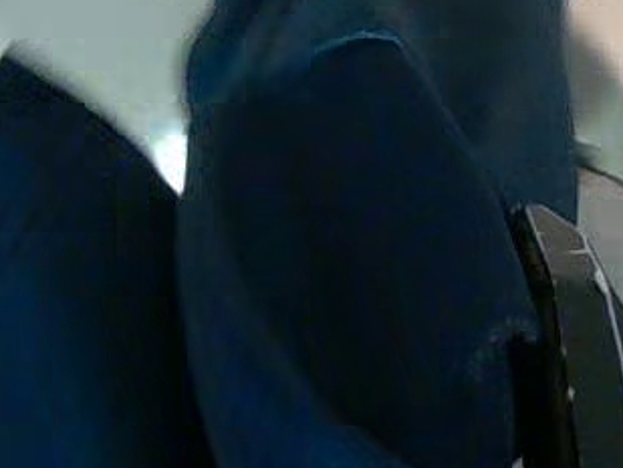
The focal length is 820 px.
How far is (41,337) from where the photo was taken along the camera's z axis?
0.301 feet

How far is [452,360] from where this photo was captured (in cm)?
7.8

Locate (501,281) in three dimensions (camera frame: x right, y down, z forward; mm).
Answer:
(19, 5, 84)

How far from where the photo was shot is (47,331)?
9.2 centimetres

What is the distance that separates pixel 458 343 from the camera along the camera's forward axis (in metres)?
0.079

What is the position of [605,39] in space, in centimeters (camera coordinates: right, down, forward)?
(23.6, -15.6, 62.9)

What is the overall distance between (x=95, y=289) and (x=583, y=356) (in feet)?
0.168

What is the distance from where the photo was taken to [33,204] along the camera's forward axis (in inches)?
3.90

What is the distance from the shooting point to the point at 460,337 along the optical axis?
0.080 metres

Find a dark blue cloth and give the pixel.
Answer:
[341, 259]

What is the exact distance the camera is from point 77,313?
9.2 centimetres

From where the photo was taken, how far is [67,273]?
0.094 metres
